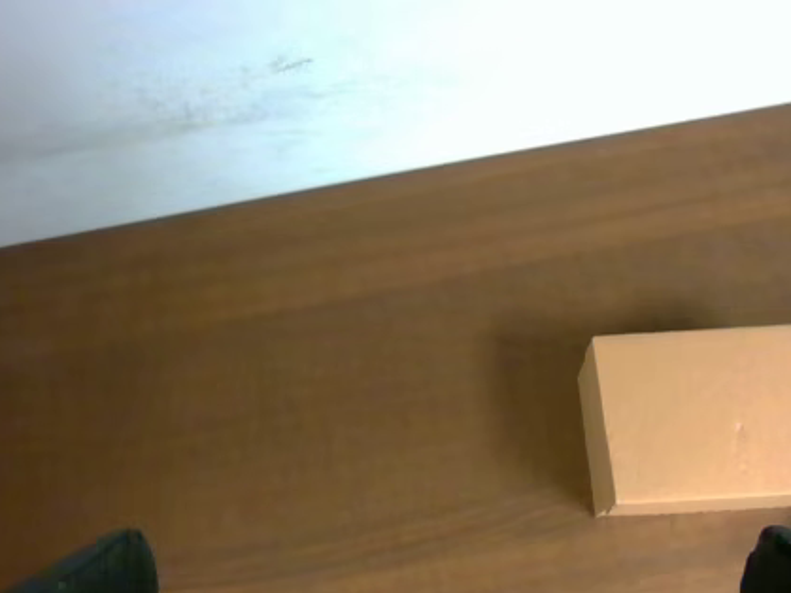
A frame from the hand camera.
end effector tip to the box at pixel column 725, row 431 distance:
426 mm
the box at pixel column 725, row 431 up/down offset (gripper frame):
down: 195 mm
